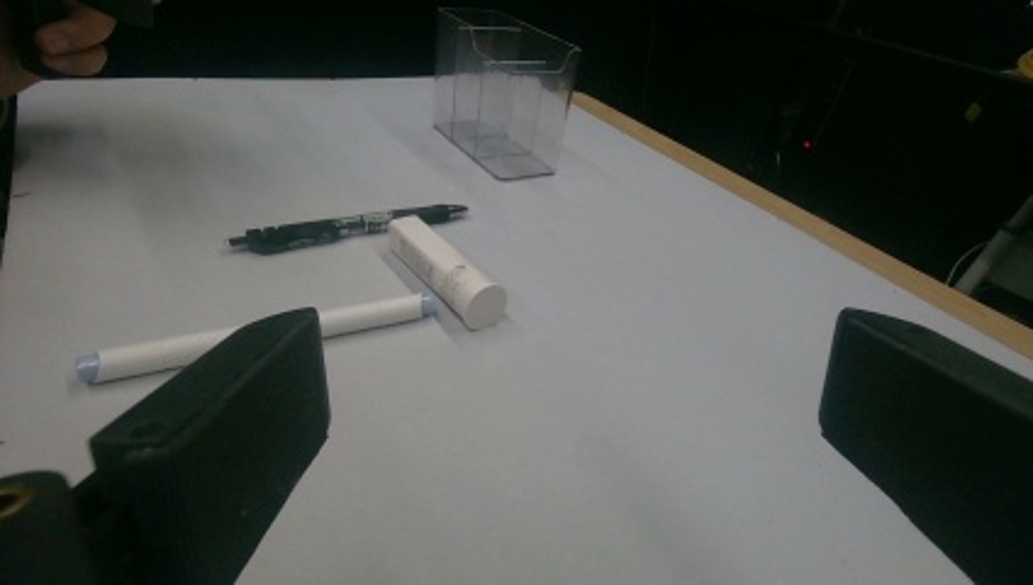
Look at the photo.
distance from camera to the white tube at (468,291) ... 26.2 cm
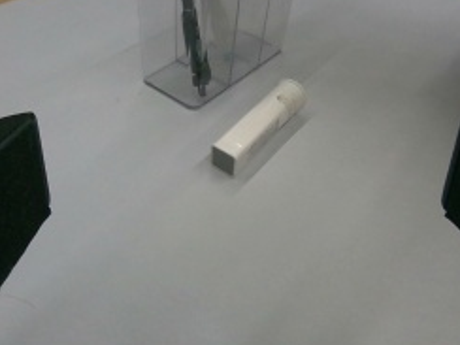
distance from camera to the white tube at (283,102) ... 28.8 cm
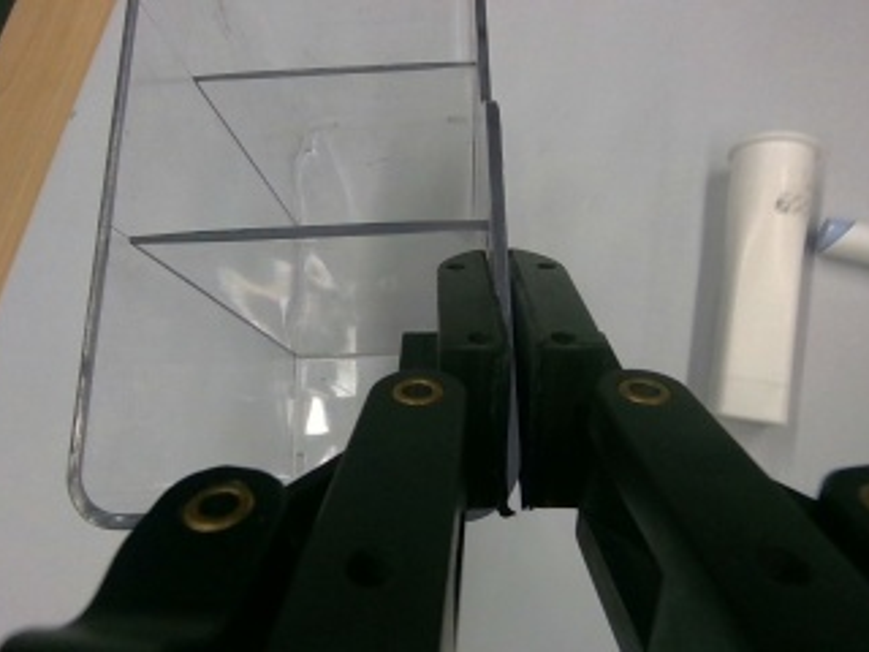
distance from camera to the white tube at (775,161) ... 17.8 cm
